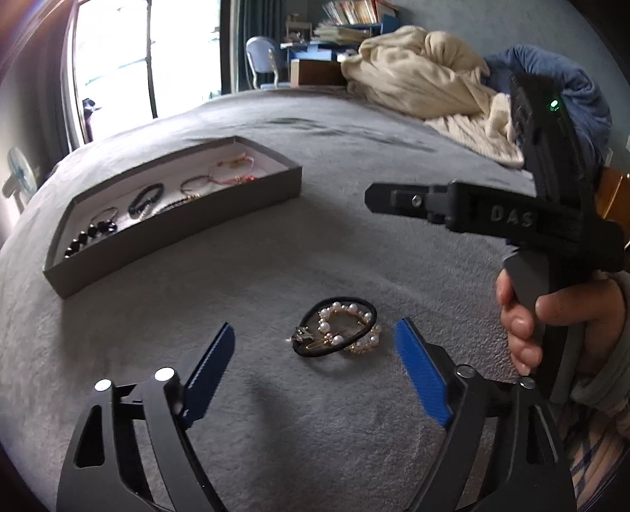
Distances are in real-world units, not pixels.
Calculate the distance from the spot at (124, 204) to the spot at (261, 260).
24.3 cm

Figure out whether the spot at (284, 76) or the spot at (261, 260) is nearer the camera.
The spot at (261, 260)

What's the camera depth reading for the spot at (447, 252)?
20.7 cm

